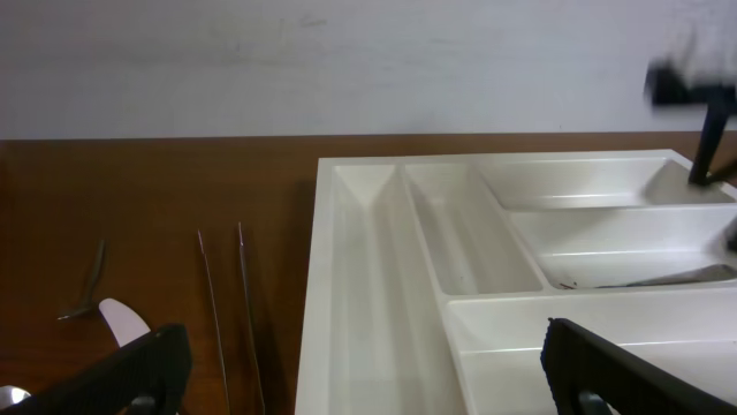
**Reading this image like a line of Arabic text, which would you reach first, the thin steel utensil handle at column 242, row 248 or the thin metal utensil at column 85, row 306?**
the thin steel utensil handle

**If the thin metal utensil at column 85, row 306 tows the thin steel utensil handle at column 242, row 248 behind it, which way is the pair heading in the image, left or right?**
left

